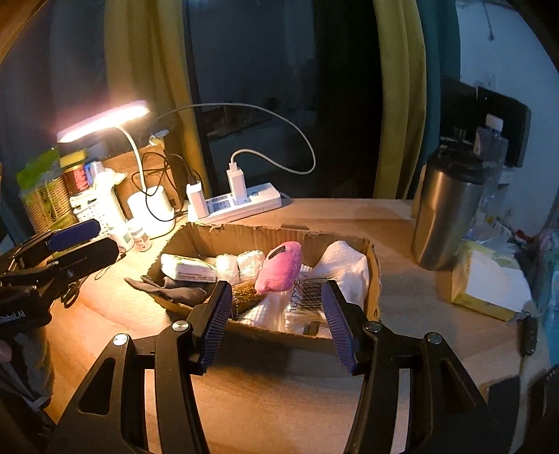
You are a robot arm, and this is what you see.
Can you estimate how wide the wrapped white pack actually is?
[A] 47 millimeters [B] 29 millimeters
[B] 29 millimeters
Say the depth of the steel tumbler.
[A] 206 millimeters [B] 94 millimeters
[A] 206 millimeters
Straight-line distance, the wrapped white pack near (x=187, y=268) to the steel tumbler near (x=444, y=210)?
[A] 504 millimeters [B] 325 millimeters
[B] 325 millimeters
